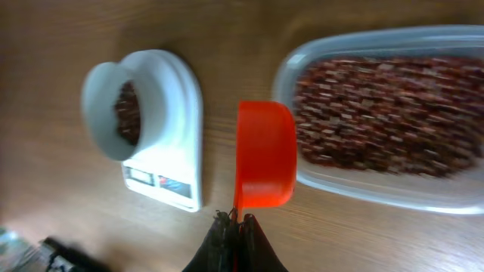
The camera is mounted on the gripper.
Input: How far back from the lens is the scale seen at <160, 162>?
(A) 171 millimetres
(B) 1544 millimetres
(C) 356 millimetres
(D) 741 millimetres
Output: C
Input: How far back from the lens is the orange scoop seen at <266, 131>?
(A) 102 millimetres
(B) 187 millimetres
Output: A
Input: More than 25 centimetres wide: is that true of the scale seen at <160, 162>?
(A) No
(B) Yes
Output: A
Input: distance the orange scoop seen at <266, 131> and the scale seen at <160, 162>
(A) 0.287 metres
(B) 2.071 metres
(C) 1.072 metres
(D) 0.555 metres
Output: A
